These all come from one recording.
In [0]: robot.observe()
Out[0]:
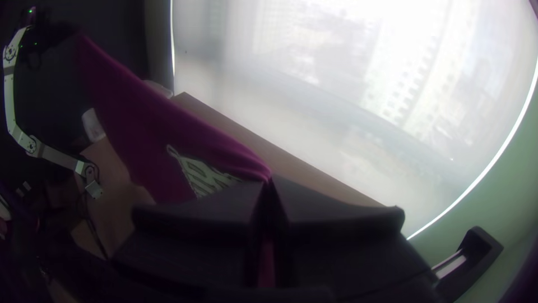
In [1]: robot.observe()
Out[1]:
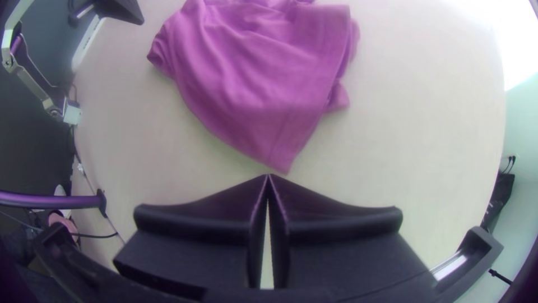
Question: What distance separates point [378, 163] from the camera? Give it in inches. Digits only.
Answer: 7.0

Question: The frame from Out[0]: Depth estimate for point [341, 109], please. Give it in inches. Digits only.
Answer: 27.7

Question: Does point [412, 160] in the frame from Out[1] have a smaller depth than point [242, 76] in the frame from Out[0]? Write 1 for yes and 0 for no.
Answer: 1

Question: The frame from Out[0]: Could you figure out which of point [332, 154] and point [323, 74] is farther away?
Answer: point [332, 154]

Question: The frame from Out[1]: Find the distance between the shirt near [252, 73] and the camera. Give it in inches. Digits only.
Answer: 6.7

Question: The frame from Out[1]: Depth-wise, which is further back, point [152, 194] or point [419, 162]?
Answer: point [152, 194]

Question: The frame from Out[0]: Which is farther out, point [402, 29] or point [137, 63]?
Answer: point [137, 63]

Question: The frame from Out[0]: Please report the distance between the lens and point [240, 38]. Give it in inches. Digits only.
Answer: 31.9

